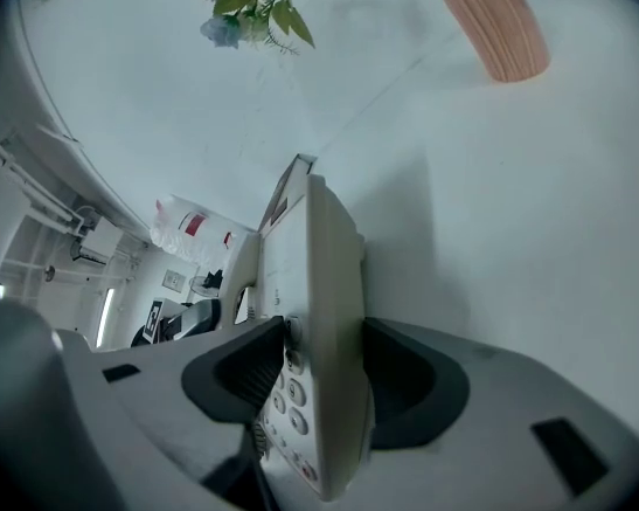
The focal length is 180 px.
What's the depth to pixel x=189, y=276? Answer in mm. about 4168 mm
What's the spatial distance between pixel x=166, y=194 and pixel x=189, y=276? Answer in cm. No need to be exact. about 433 cm
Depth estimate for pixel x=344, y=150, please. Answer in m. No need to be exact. about 0.28 m
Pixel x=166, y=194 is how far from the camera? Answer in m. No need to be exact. about 0.82 m
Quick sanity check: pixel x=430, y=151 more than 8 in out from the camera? no
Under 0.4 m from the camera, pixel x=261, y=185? no
